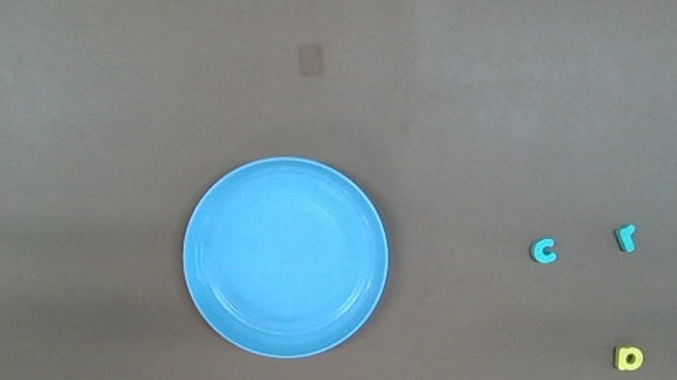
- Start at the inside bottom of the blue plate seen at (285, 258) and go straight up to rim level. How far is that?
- 1.9 centimetres
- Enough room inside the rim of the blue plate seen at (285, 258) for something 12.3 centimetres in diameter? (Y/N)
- Y
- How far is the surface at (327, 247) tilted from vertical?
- 88 degrees
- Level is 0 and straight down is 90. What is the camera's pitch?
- 84 degrees
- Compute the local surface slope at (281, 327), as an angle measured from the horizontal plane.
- 22 degrees
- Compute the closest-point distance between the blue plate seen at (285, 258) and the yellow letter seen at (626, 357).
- 25.4 centimetres
